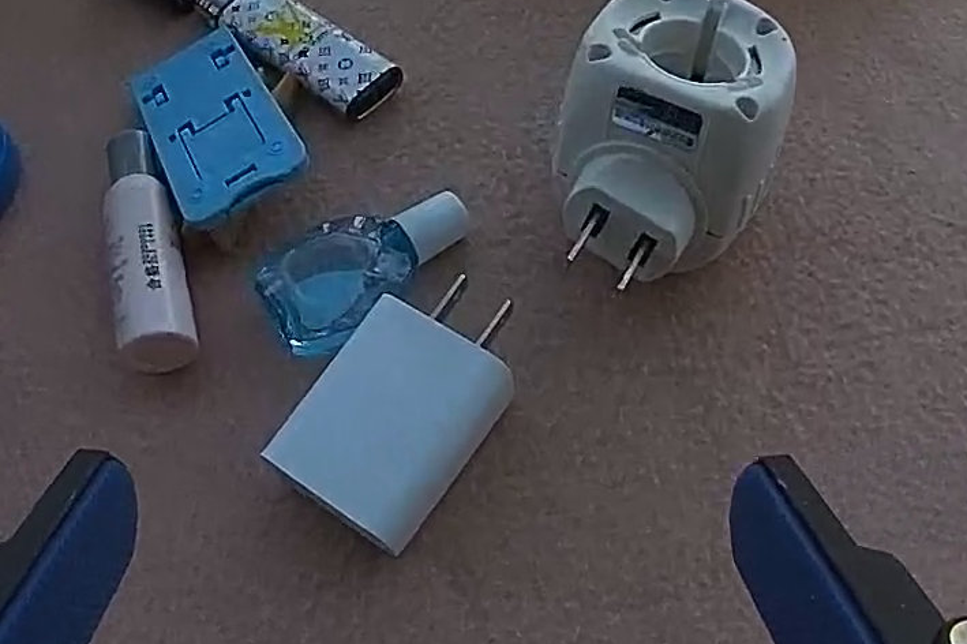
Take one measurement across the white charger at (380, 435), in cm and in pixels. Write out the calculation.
Actual span ≈ 4.8 cm
Opposite edges: (326, 509), (458, 333)
Span in the image = √((458 - 326)² + (509 - 333)²) = 220 px
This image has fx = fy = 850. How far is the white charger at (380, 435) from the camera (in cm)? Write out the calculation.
Distance = focal length × actual span / span in the image = 850 × 4.8 / 220 = 18.5 cm
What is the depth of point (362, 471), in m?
0.170
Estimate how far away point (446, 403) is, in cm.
17.6
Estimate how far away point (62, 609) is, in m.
0.084
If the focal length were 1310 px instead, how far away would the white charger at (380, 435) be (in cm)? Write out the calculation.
Distance = focal length × actual span / span in the image = 1310 × 4.8 / 220 = 28.6 cm
